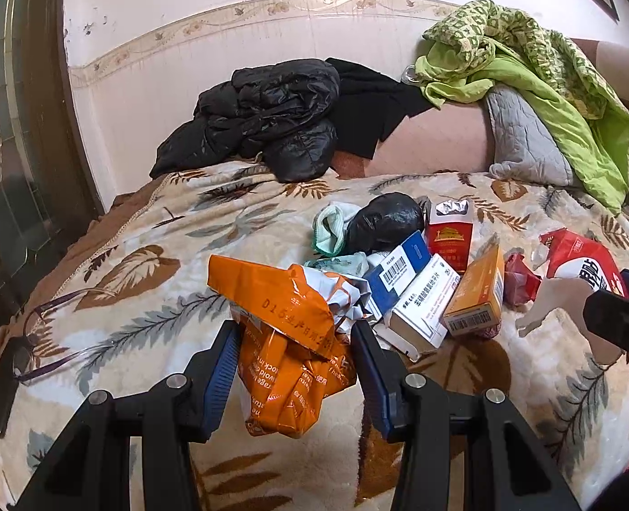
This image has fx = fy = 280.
Question: Depth comparison between the orange wrapper seen at <280, 338> and the black bag seen at <384, 223>: which is farther? Use a full sentence.
Answer: Of the orange wrapper seen at <280, 338> and the black bag seen at <384, 223>, the more remote from the camera is the black bag.

Question: In this image, is the white box seen at <423, 302> over 11 centimetres away from the camera? Reply YES or NO.
Answer: YES

Question: Is the camera closer to the black jacket seen at <262, 117> than to the red carton seen at <450, 234>? Reply YES or NO.
Answer: NO

Question: distance from camera to the blue box seen at <398, 266>? Use a full sentence.
Answer: In camera coordinates, the blue box seen at <398, 266> has a depth of 24.6 centimetres.

Question: Which is further into the scene, the leaf-print blanket seen at <126, 298> or point <295, 343>? Use a full sentence.
Answer: Of the leaf-print blanket seen at <126, 298> and point <295, 343>, the one farther from the camera is the leaf-print blanket seen at <126, 298>.

Question: Is point <505, 243> nearer to the camera than the orange box seen at <477, 298>, or the other way round? Use a full sentence.
Answer: Of the orange box seen at <477, 298> and point <505, 243>, the shallower in depth is the orange box seen at <477, 298>.

